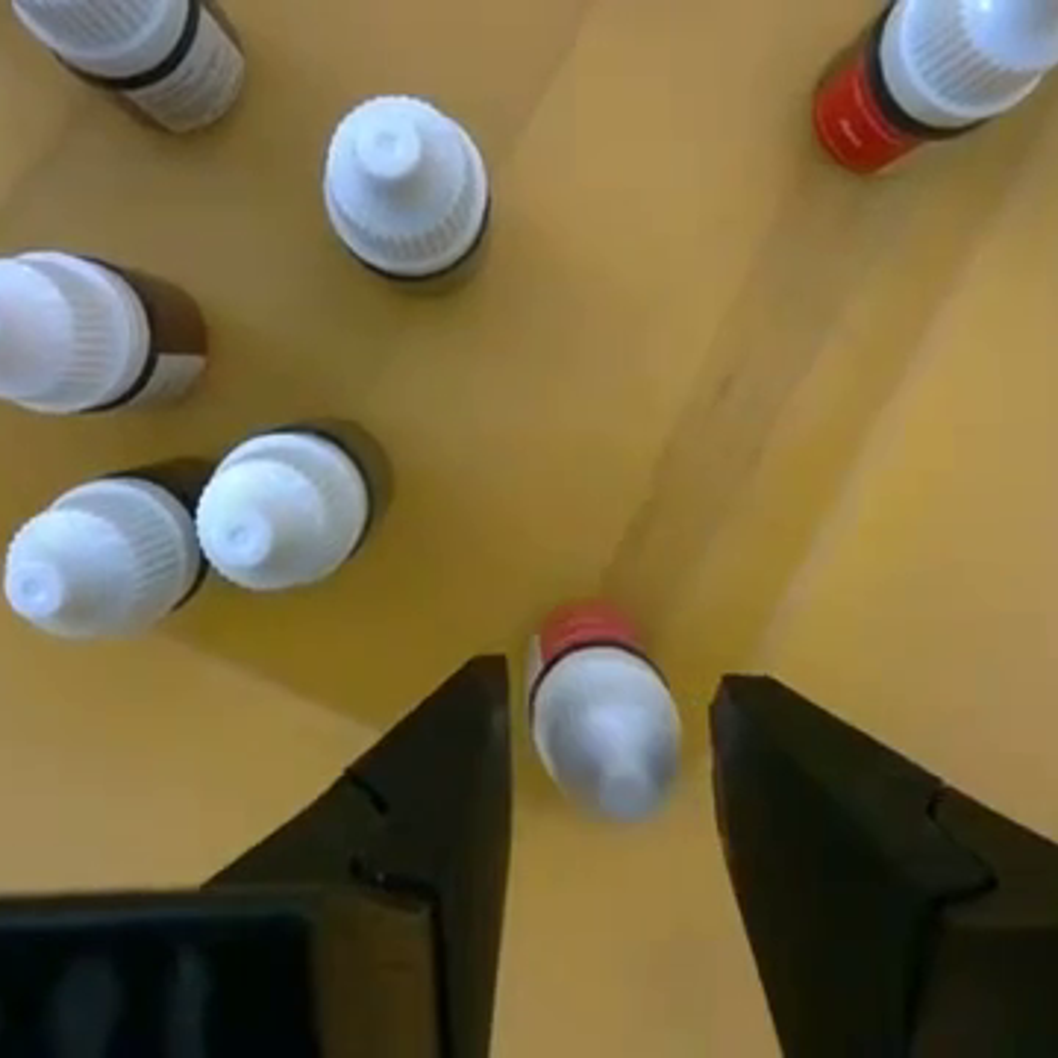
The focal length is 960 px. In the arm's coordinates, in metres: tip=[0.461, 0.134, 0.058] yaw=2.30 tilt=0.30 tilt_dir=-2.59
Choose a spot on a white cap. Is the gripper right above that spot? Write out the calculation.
White cap: pixel (407, 180)
Where the gripper would land: (625, 703)
Error right in the image ~ -0.023 m
Error up in the image ~ 0.055 m
Image right, in the arm's axes = (cos(yaw), sin(yaw)) = (cos(2.30), sin(2.30)) = (-0.666, 0.746)
Image up, in the arm's axes = (-sin(yaw), cos(yaw)) = (-0.746, -0.666)
Move = error right * image right + error up * image up = -0.023 * (-0.666, 0.746) + 0.055 * (-0.746, -0.666) = (-0.026, -0.054) m
New position = tip + move = (0.461, 0.134) + (-0.026, -0.054) = (0.435, 0.080) m
Length of the move = sqrt((-0.026)**2 + (-0.054)**2) = 0.060 m
Lined up (within 0.02 m)? 0.060 >= 0.02, so no
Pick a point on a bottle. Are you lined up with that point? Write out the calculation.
Bottle: pixel (69, 333)
Where the gripper would land: (625, 703)
Error right in the image ~ -0.058 m
Error up in the image ~ 0.041 m
Image right, in the arm's axes = (cos(yaw), sin(yaw)) = (cos(2.30), sin(2.30)) = (-0.666, 0.746)
Image up, in the arm's axes = (-sin(yaw), cos(yaw)) = (-0.746, -0.666)
Move = error right * image right + error up * image up = -0.058 * (-0.666, 0.746) + 0.041 * (-0.746, -0.666) = (0.008, -0.071) m
New position = tip + move = (0.461, 0.134) + (0.008, -0.071) = (0.469, 0.063) m
Length of the move = sqrt(0.008**2 + (-0.071)**2) = 0.071 m
Lined up (within 0.02 m)? 0.071 >= 0.02, so no
